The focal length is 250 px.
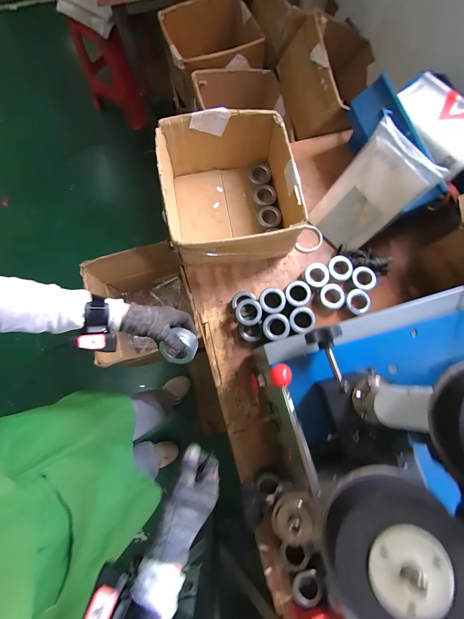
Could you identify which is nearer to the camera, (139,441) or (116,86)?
(139,441)

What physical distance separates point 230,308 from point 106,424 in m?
0.428

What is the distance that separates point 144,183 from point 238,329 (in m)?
1.543

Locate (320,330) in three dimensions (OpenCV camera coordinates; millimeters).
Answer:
(151, 36, 422)

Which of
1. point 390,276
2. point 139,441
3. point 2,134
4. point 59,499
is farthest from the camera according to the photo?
point 2,134

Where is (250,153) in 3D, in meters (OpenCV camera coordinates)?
(0.050, -0.434, 0.693)

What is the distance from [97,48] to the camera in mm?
1193

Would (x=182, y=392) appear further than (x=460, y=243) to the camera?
Yes

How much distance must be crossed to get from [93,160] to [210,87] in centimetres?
118.7

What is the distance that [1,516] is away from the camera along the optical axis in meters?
0.232

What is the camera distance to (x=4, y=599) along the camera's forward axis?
0.694ft

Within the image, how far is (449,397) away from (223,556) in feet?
3.714

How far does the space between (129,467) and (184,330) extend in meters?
0.490

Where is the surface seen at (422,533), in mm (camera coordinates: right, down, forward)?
(180, 212, 235)

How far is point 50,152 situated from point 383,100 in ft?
6.288

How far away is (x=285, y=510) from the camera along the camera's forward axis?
0.340 m

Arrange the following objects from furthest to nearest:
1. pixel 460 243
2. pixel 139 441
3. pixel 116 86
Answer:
1. pixel 116 86
2. pixel 139 441
3. pixel 460 243

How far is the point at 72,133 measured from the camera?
5.334 feet

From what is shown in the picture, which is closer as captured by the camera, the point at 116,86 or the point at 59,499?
the point at 59,499

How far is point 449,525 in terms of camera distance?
235 mm

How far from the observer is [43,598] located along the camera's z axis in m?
0.303

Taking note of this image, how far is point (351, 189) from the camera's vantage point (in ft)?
2.212

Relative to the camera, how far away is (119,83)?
1.349 metres
